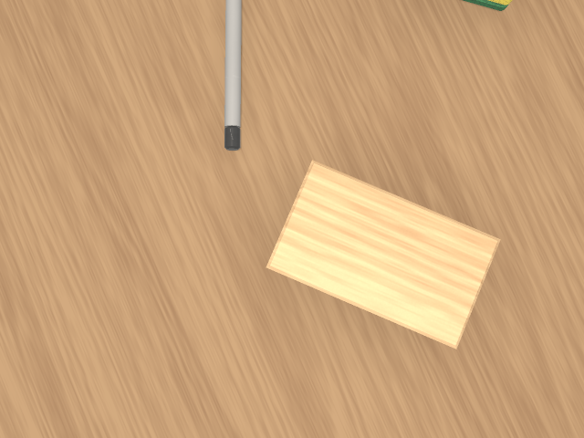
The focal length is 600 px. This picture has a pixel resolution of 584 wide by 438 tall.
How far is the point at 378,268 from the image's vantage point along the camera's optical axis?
0.868 feet

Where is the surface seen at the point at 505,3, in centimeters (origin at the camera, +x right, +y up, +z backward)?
(10.7, 10.7, -29.8)

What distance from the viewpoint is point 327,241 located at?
26.5cm

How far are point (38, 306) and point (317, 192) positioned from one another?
0.493 ft

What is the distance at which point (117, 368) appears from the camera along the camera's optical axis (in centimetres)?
29.4

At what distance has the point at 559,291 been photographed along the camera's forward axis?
0.298m

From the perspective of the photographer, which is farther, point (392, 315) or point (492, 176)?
point (492, 176)

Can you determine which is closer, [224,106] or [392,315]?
[392,315]

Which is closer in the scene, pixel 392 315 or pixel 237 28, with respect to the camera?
pixel 392 315

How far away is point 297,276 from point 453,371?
0.318 ft

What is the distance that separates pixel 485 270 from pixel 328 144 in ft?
0.322

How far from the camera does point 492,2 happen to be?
30.2cm

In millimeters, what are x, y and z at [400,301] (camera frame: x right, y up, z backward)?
(48, -36, -264)

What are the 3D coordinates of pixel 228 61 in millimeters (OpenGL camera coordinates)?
(-32, 78, -298)

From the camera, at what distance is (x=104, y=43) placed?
0.306m

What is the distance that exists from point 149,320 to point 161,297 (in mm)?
13

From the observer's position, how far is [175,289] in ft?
0.974

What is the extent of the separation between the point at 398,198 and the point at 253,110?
8.9 cm

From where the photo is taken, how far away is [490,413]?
0.961 ft

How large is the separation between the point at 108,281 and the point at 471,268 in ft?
0.571

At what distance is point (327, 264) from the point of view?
26.5 centimetres
